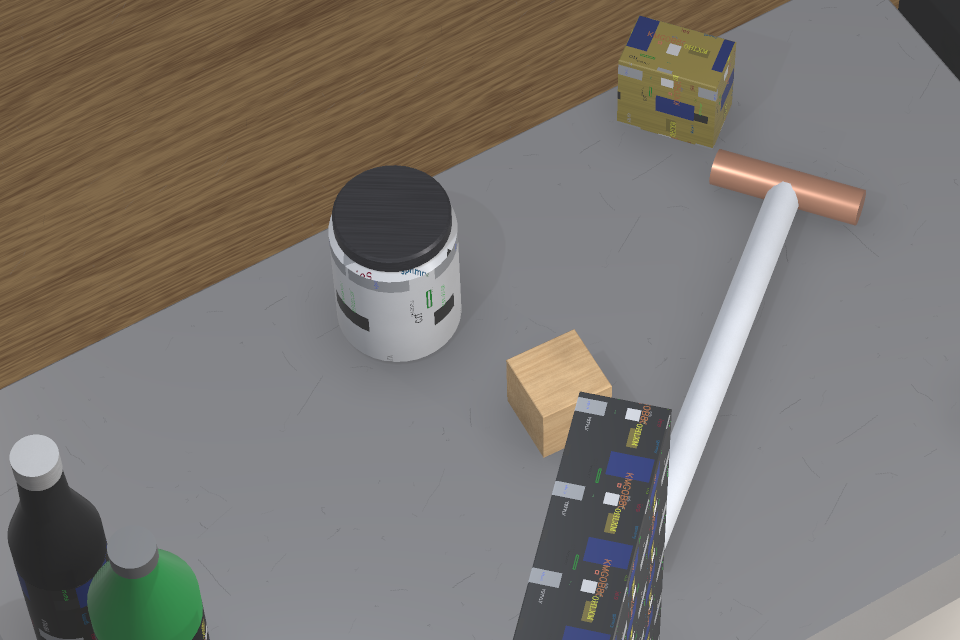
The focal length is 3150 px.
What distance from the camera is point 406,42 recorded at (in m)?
3.298

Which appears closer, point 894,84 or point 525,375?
point 525,375

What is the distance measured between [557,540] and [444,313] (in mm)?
436

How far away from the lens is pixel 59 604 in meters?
2.006

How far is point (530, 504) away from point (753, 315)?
0.212 metres

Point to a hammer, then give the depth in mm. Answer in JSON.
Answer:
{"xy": [745, 295], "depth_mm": 2211}

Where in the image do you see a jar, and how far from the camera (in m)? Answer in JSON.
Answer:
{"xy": [395, 263], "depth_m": 2.115}

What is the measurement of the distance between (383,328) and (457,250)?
0.247 ft

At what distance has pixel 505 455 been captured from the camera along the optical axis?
217.3 centimetres

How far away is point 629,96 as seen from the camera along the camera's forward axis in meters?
2.296

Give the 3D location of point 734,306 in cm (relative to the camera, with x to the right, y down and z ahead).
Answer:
(17.8, -0.9, 220.6)

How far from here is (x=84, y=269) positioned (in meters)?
3.148

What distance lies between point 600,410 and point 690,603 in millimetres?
322

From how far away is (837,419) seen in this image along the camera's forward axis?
2183 millimetres

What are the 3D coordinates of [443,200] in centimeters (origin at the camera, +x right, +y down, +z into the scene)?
(-2.5, -8.1, 213.9)

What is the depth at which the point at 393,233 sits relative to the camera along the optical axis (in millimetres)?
2125

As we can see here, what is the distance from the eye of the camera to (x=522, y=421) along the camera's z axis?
2182 mm

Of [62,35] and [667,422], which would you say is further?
[62,35]

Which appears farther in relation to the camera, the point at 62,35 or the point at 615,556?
the point at 62,35
